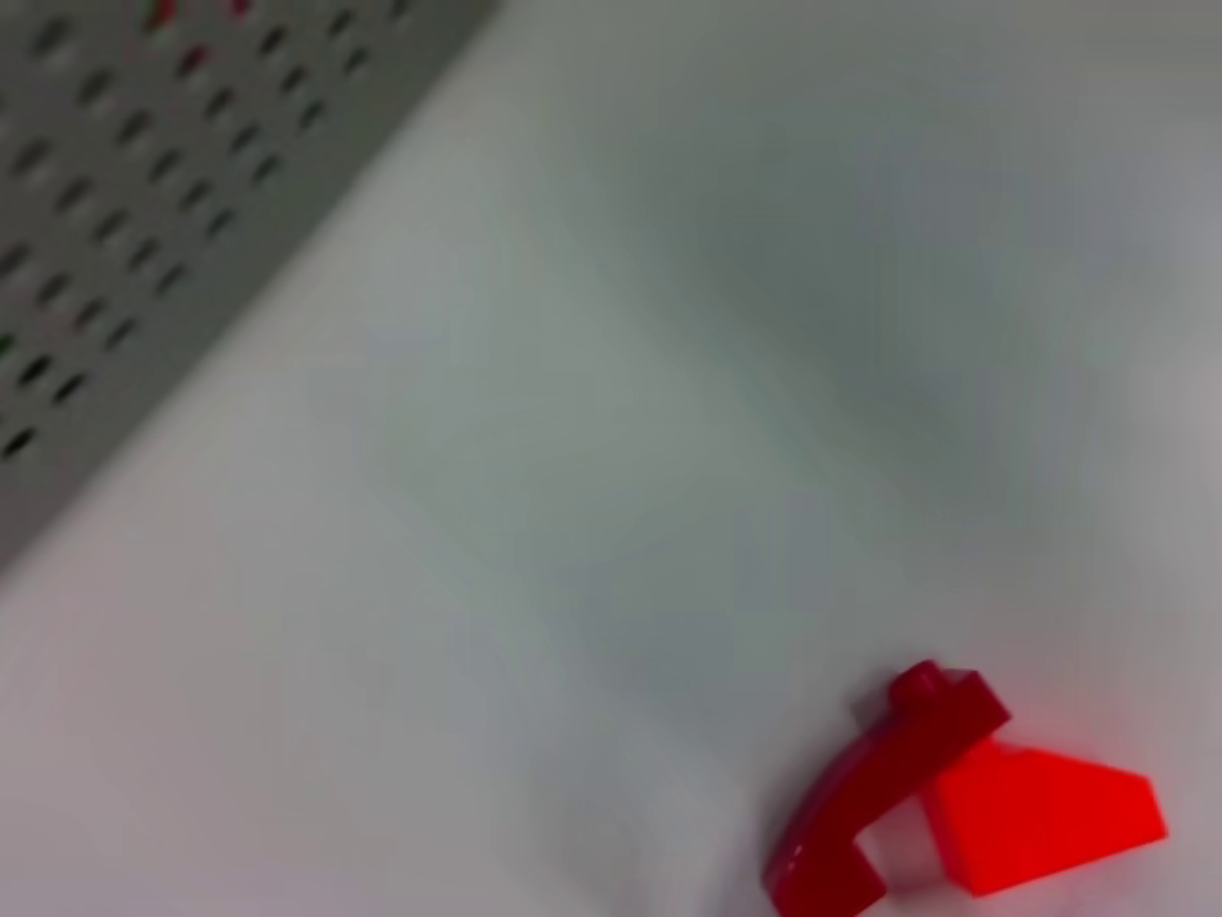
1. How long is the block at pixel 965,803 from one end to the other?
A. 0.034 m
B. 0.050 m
A. 0.034 m
